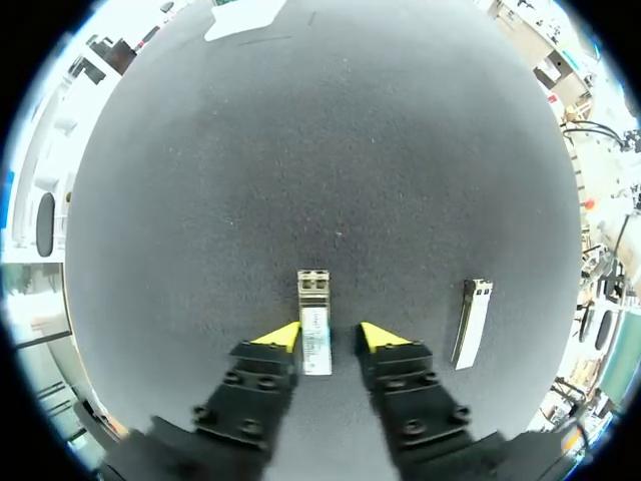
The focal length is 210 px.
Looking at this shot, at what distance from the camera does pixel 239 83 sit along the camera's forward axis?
11.1 cm

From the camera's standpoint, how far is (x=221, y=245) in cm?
10.4

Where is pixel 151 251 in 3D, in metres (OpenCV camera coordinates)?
(-0.120, 0.004, 0.104)

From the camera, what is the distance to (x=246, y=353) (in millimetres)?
76

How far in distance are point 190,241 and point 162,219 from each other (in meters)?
0.031

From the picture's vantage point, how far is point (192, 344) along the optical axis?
10.0 cm

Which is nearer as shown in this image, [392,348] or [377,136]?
[392,348]

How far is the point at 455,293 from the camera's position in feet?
0.331

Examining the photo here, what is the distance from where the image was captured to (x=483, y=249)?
0.102 metres

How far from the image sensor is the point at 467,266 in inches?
4.01

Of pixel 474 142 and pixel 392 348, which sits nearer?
pixel 392 348

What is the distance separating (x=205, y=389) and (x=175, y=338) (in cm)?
4.0

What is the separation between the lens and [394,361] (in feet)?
0.237

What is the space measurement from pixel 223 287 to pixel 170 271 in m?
0.042

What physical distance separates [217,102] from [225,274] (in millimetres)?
121

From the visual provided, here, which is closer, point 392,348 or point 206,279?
point 392,348

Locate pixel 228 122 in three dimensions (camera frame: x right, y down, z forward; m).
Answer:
(-0.066, -0.079, 0.108)

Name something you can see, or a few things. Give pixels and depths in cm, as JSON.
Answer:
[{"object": "silver optical module", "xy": [315, 321], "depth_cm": 9.5}]
